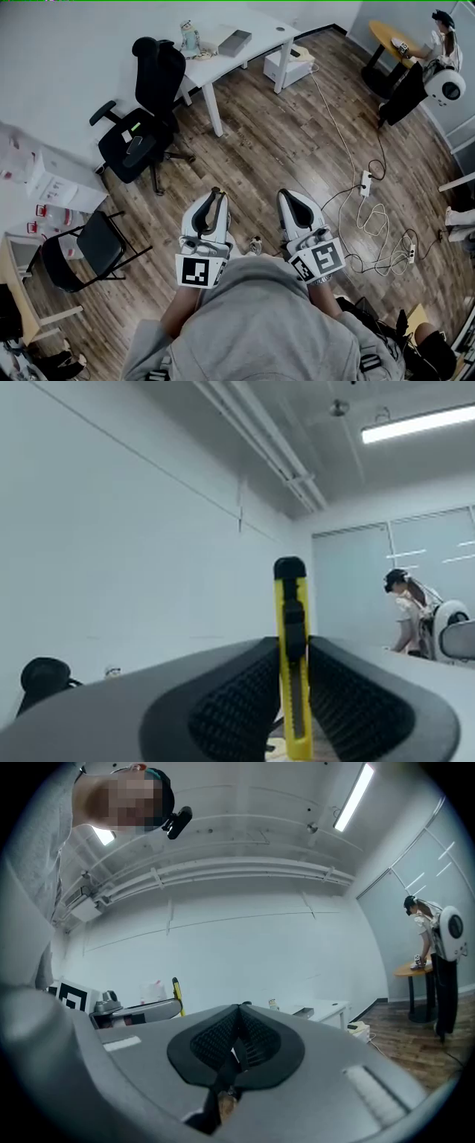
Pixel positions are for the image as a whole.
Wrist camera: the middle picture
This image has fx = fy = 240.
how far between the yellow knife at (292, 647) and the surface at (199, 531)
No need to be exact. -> 1.8 m
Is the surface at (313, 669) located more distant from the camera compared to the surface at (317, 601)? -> No
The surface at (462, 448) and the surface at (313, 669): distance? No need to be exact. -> 4.0 m
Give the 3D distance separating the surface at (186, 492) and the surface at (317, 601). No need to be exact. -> 2.2 m
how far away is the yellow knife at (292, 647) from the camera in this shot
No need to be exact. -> 0.1 m
